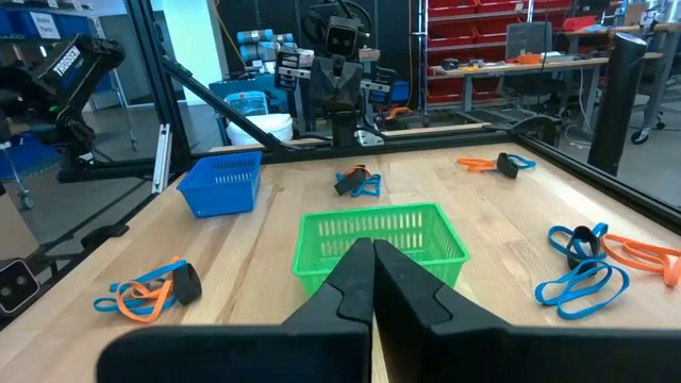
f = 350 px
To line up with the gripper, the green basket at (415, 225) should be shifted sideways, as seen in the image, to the left.
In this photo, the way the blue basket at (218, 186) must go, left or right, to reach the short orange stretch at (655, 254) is right.
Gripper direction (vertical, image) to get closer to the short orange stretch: down.
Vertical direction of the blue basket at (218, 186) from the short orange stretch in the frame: up
